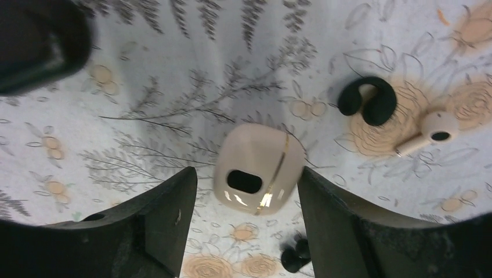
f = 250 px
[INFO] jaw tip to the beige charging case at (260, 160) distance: 2.1 cm
